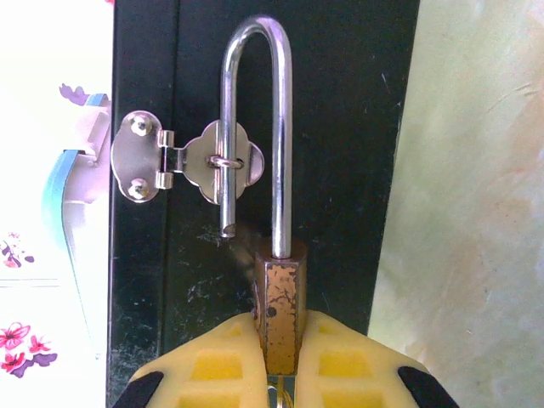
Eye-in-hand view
Judging from the image, how far is point (x=416, y=375) from point (x=392, y=315)? I need it in centimetres. Answer in JSON.
Answer: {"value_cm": 4.9}
So how far away from us is point (x=392, y=315) in this picture? I need it in centimetres. Answer in JSON.
Answer: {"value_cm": 10.8}
Which is farther from the spot the photo was taken from, point (x=230, y=245) or point (x=478, y=260)? Answer in JSON.
Answer: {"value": "point (x=230, y=245)"}
Point (x=478, y=387) is how far from the camera? I need it in centimetres. Answer in JSON.
Answer: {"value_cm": 7.7}
What is the depth value of point (x=416, y=375)? I need it in centimetres. Answer in JSON.
Answer: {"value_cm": 6.1}
please estimate depth for point (x=529, y=138)
I need it in centimetres. Answer in JSON.
Answer: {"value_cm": 6.8}
Estimate the distance between the camera and point (x=390, y=80). I need it in centimetres. Answer in JSON.
Answer: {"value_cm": 10.3}
How far is point (x=478, y=260) located from point (x=478, y=387)? I need it in centimetres. Answer in JSON.
Answer: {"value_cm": 2.9}
